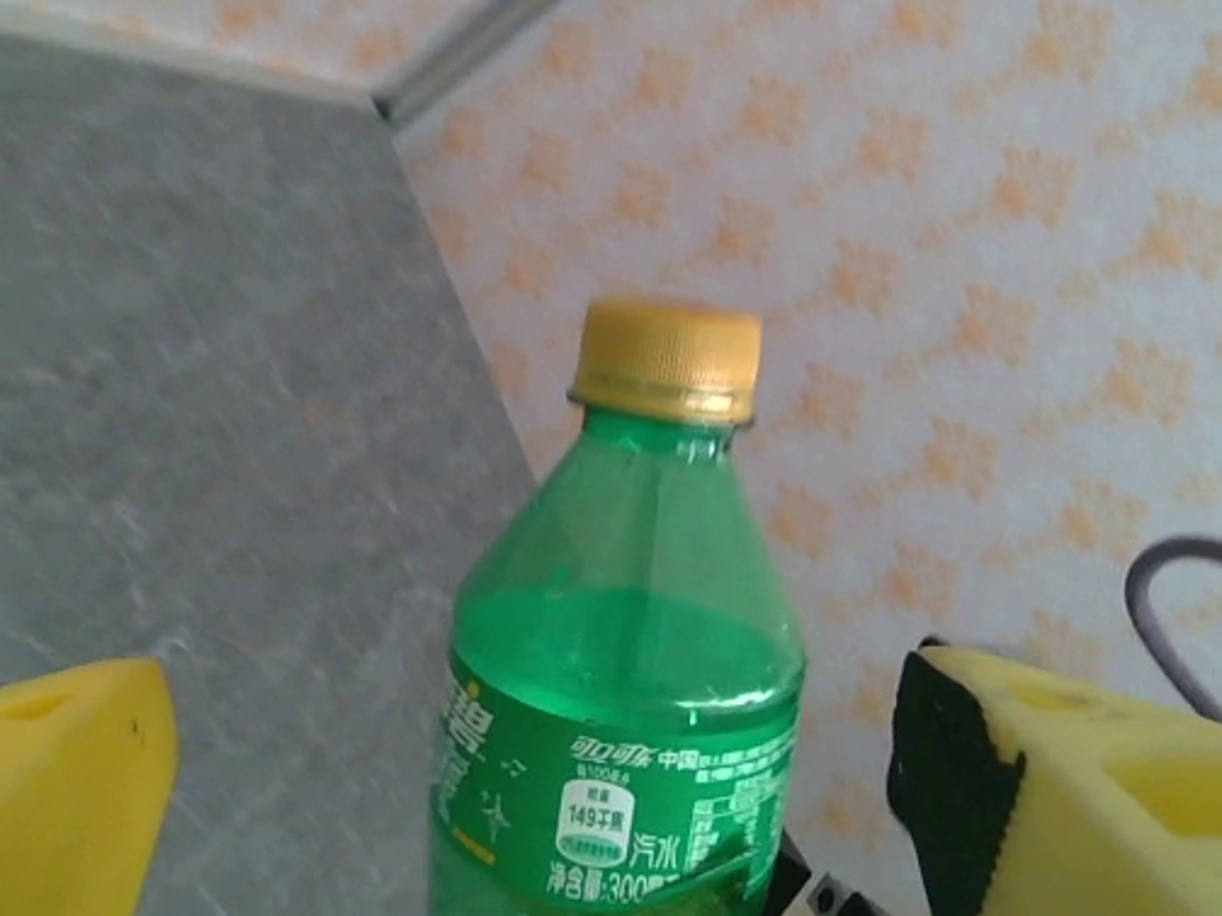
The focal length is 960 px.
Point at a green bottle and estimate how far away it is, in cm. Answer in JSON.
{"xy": [618, 732], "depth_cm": 14.2}
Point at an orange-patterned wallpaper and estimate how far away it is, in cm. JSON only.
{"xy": [943, 95], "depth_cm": 64.9}
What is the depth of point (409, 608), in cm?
60.0
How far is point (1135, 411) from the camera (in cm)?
59.9
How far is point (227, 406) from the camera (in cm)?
56.2
